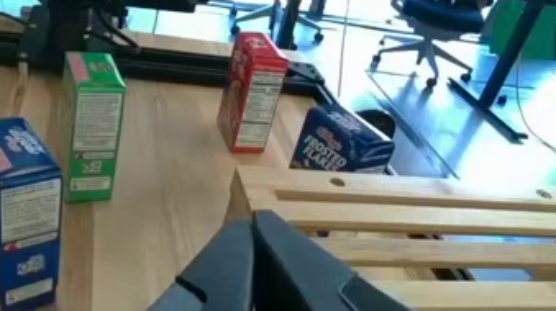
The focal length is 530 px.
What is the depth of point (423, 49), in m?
3.640
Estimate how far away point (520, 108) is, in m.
3.402
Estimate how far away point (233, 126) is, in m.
0.624
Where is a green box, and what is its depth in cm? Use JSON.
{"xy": [92, 79], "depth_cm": 44.5}
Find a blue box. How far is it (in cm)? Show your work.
Position in the image: (341, 146)
Opposite edges: (301, 135), (393, 142)
Size in pixels = sqrt((393 - 301)^2 + (142 - 135)^2) = 92 px
Physical size: about 8.1 cm
Depth = focal length * physical size / size in pixels = 530 * 8.1 / 92 = 46.7 cm
